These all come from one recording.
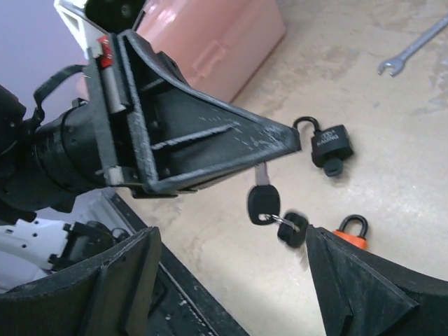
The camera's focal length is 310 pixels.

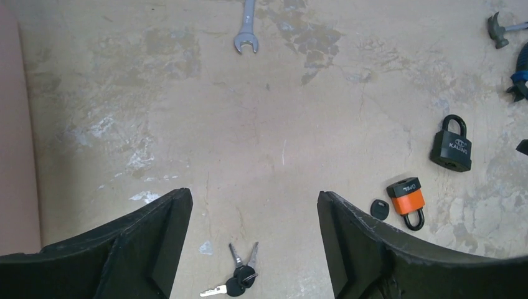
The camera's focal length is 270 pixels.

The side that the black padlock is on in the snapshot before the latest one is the right.
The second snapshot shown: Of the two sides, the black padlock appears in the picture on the right.
